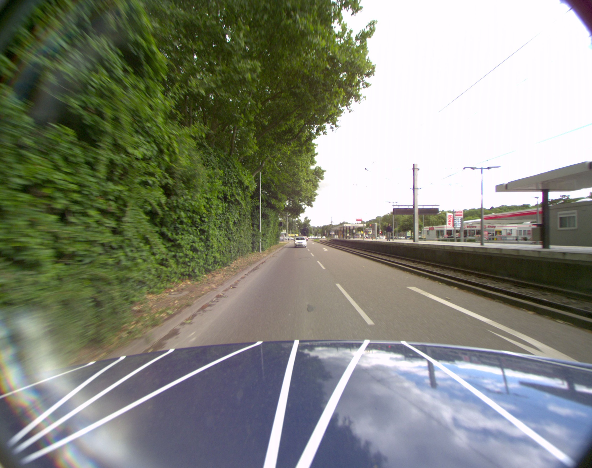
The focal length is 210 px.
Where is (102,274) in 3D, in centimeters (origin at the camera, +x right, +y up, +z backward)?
(-254, -50, -272)

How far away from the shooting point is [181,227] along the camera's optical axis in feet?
19.9

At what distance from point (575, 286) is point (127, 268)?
37.0 feet

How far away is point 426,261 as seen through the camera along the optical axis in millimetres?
13422

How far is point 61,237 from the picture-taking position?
91.7 inches

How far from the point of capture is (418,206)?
17337 mm

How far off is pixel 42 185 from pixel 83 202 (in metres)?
0.44

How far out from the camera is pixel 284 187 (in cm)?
1971

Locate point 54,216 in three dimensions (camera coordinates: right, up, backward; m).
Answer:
(-2.68, 0.21, -2.29)

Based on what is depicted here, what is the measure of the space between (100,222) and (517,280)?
12080mm

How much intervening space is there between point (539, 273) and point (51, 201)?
1194 centimetres

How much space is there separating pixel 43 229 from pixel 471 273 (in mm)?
13028

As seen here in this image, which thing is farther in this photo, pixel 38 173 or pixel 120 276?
pixel 120 276

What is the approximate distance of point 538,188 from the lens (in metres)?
7.48

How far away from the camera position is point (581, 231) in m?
11.6

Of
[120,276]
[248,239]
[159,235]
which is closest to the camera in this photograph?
[120,276]

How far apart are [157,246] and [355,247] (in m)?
28.4

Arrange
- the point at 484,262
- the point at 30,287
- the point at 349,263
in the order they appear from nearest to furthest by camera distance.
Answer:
1. the point at 30,287
2. the point at 484,262
3. the point at 349,263

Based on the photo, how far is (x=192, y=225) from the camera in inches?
243

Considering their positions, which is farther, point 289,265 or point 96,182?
point 289,265

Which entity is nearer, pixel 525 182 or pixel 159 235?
pixel 159 235

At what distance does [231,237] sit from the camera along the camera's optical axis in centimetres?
940

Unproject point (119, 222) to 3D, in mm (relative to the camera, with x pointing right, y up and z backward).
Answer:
(-2599, 197, -3032)
